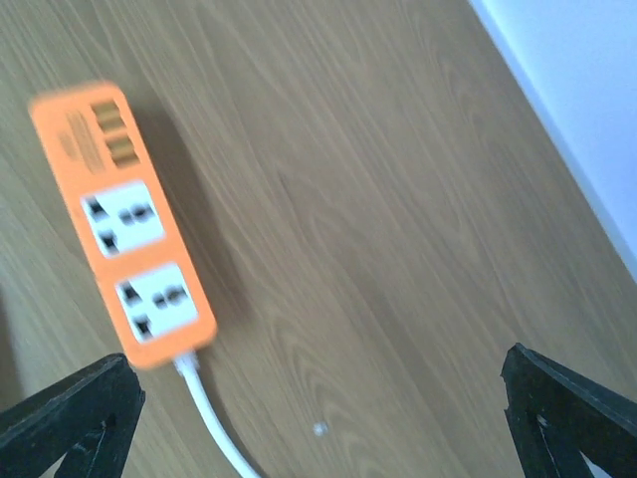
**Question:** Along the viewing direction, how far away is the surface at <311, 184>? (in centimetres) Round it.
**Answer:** The surface at <311, 184> sits about 28 cm away.

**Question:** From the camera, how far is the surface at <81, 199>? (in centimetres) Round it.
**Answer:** Roughly 21 cm.

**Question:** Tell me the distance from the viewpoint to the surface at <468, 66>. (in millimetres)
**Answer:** That's 338 mm.

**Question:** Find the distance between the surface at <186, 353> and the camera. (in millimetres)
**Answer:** I'd estimate 225 mm.

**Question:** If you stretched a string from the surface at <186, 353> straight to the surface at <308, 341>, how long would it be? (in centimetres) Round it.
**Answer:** Around 8 cm, point to point.

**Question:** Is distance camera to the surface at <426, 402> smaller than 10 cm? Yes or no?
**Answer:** No

